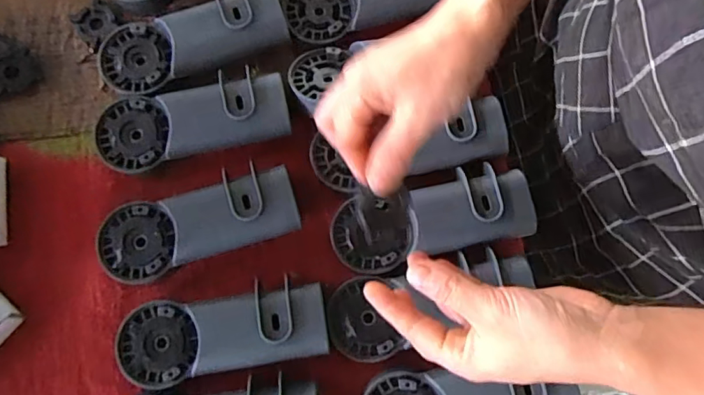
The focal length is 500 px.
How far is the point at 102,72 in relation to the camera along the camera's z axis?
0.432 m

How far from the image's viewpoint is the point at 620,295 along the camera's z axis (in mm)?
467

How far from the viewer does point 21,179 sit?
43.4 cm

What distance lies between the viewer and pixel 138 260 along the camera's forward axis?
401 millimetres

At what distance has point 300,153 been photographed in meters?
0.431

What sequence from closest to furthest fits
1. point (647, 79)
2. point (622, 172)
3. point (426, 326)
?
point (647, 79)
point (426, 326)
point (622, 172)

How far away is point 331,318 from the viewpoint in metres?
0.398

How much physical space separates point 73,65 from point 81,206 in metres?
0.131

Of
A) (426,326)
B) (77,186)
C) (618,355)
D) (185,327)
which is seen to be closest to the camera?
(618,355)

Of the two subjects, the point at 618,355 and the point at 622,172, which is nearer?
the point at 618,355

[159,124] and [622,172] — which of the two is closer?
[622,172]

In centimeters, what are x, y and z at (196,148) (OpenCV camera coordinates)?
(-12.9, -4.1, 41.3)

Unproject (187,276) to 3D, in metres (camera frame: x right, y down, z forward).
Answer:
(-0.137, 0.066, 0.416)

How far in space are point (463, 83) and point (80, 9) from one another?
37.9 cm

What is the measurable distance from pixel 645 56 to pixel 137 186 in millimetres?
384

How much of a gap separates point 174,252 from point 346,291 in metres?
0.139

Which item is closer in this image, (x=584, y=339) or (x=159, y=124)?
(x=584, y=339)

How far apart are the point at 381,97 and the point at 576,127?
18.2cm

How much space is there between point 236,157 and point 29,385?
0.824 feet

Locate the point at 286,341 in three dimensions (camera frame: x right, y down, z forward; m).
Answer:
(-0.050, 0.108, 0.376)

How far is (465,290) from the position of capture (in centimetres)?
28.2

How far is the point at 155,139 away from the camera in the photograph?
42.2cm

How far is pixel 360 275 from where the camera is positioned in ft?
1.327
